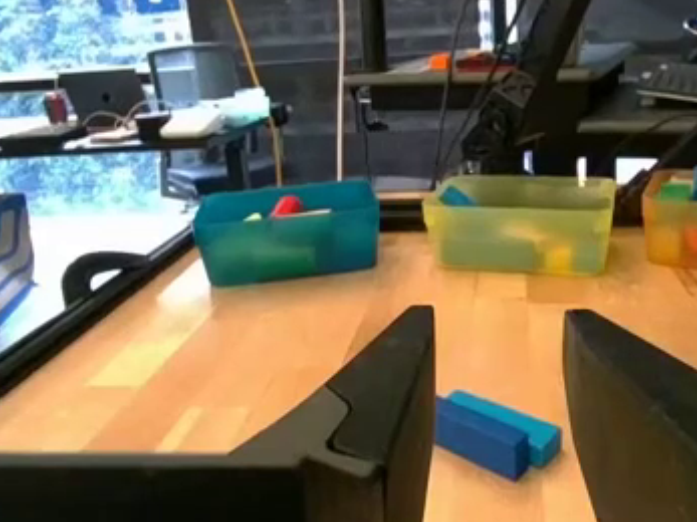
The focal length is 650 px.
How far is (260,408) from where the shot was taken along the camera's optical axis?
0.455 m

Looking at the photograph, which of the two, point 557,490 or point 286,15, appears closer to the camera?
point 557,490

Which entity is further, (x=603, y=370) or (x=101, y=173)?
(x=101, y=173)

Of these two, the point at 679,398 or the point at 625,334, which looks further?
the point at 625,334

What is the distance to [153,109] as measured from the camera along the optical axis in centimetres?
248.1

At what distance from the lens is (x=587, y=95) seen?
98.5 cm

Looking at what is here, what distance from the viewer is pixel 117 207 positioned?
3469 millimetres

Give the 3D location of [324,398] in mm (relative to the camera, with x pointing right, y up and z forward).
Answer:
(-2, -15, 74)

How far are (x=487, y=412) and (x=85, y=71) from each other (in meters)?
2.530

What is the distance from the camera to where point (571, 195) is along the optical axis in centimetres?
66.6

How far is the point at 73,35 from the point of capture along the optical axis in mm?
3407

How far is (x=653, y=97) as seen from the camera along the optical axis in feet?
3.396

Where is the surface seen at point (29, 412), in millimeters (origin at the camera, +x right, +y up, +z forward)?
(-220, -105, 485)

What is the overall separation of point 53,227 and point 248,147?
4.920ft

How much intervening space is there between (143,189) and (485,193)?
2.963 meters

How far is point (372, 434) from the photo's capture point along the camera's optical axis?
2.57 inches

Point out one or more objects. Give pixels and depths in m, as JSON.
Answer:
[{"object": "blue block", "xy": [495, 432], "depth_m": 0.361}]

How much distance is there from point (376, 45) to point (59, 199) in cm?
276.3
